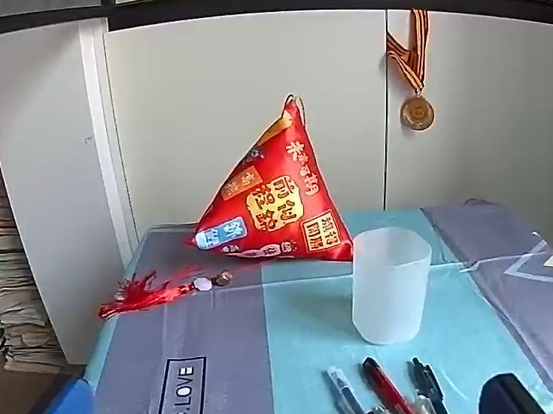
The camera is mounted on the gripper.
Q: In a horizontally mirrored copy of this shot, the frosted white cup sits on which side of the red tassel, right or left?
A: Left
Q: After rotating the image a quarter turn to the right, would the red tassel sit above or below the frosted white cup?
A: Above
